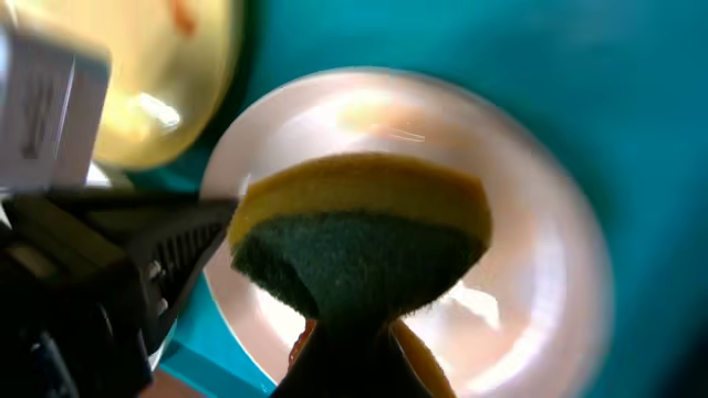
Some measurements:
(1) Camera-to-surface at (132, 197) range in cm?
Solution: 14.5 cm
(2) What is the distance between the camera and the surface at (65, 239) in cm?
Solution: 10.6 cm
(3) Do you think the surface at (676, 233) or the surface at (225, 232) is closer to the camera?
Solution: The surface at (676, 233)
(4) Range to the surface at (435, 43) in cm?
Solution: 13.8 cm
